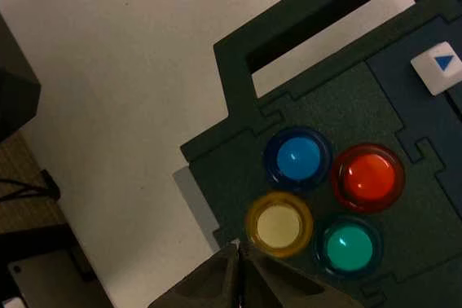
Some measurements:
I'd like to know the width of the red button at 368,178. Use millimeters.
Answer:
About 31 mm
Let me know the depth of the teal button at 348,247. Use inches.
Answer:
About 6.2 in
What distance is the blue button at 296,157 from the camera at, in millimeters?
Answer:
About 161 mm
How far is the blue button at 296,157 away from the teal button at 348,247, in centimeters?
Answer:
About 4.7 cm
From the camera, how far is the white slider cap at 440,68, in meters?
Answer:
About 0.143 m
